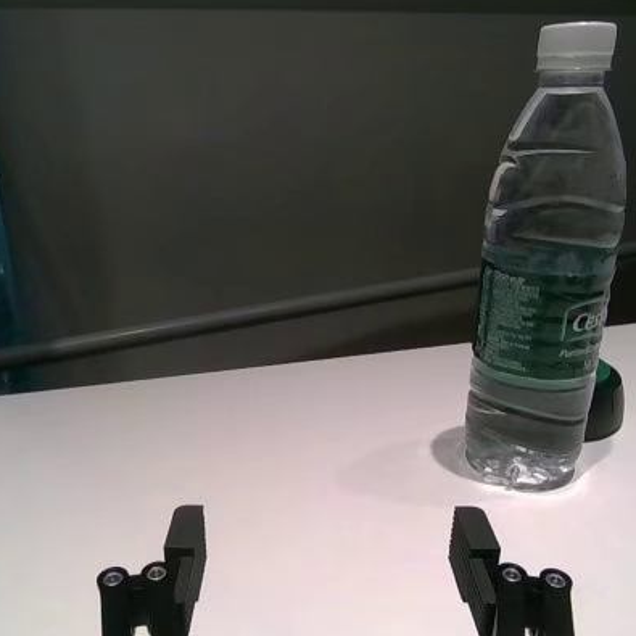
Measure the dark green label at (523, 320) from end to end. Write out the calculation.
Physical size ~ 5.7 cm
Opposite edges: (479, 315), (601, 330)
Size in the image = sqrt((601 - 479)**2 + (330 - 315)**2) = 123 px
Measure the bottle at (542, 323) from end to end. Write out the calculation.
Physical size ~ 22.1 cm
Opposite edges: (524, 488), (575, 22)
Size in the image = sqrt((575 - 524)**2 + (488 - 22)**2) = 469 px
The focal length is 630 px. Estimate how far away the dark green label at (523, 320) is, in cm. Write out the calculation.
Depth = focal length * physical size / size in the image = 630 * 5.7 / 123 = 29.2 cm
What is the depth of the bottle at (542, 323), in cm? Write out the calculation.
Depth = focal length * physical size / size in the image = 630 * 22.1 / 469 = 29.7 cm
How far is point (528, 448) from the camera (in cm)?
32.3
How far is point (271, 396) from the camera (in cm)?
44.3
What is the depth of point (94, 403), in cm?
44.4
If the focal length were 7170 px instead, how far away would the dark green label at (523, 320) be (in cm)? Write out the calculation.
Depth = focal length * physical size / size in the image = 7170 * 5.7 / 123 = 332.3 cm
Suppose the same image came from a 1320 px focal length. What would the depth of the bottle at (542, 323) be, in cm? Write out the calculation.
Depth = focal length * physical size / size in the image = 1320 * 22.1 / 469 = 62.2 cm
